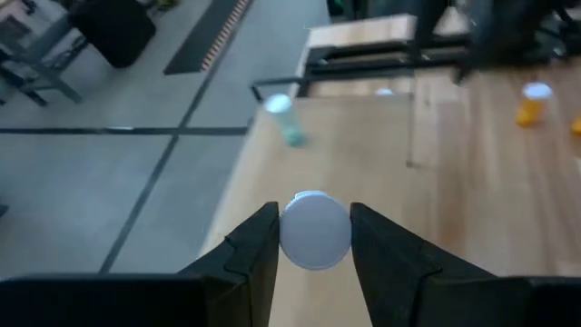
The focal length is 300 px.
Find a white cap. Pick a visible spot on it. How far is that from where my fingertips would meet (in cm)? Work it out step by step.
Where the fingertips would meet: at (319, 217), depth: about 11.0 cm
White cap: at (315, 222), depth: about 10.1 cm
Ahead = object depth - fingertip depth = 10.1 - 11.0 = -0.9 cm
Right of the fingertips: about -0.2 cm
Down from the fingertips: about 0.0 cm
Total distance = sqrt(ahead^2 + right^2 + down^2) = sqrt((-0.9)^2 + (-0.2)^2 + 0.0^2) = 0.9 cm
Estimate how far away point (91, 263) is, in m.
1.662
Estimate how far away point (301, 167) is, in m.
0.330
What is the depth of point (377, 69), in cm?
59.0
